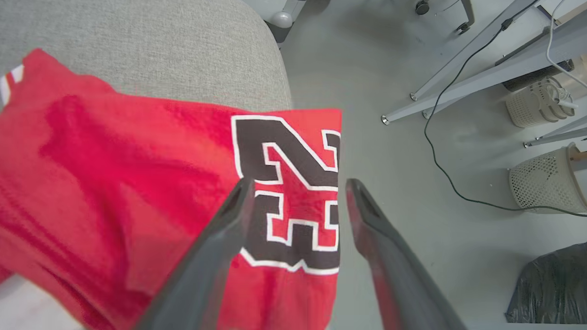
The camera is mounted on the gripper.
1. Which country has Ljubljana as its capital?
Ljubljana is the capital of Slovenia.
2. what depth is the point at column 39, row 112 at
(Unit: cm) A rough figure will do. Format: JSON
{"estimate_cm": 14}
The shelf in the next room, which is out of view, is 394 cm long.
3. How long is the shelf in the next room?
The shelf in the next room is 394 cm long.
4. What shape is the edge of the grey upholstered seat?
Curved and rounded
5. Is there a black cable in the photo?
Yes, a black cable runs down to the floor on the right.
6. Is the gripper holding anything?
No, its fingers are open and don't appear to be gripping anything.
